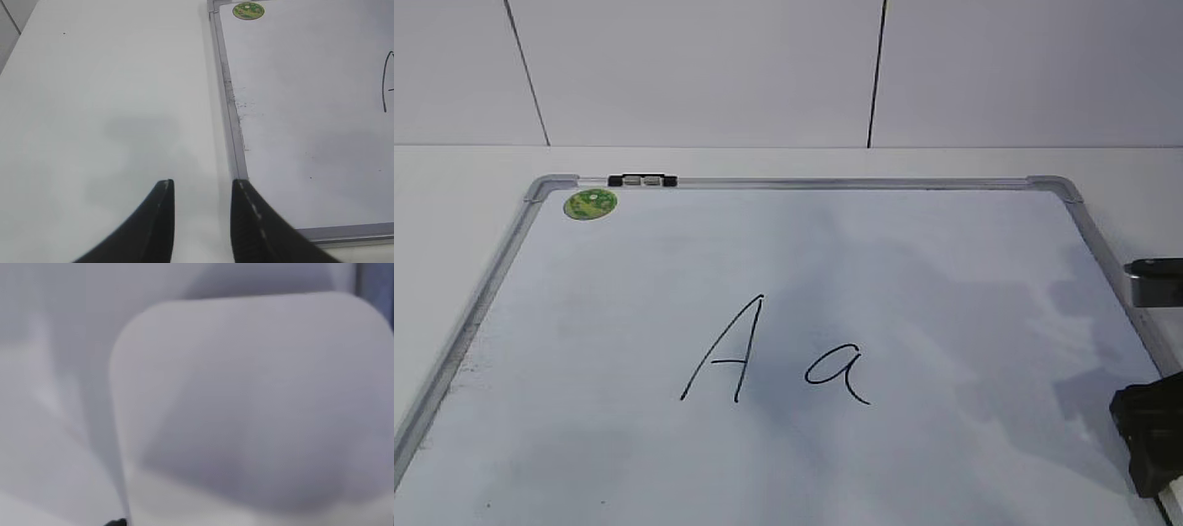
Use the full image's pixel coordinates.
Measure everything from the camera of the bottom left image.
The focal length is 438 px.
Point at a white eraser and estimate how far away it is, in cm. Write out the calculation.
Pixel: (258, 480)
Edge pixels: (126, 488), (393, 488)
Span in the image = 393 - 126 = 267 px
Physical span ~ 6.0 cm
Distance from the camera = focal length * physical span / span in the image = 438 * 6.0 / 267 = 9.8 cm
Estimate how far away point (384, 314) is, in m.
0.113
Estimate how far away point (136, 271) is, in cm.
11.0
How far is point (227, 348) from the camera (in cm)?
9.0
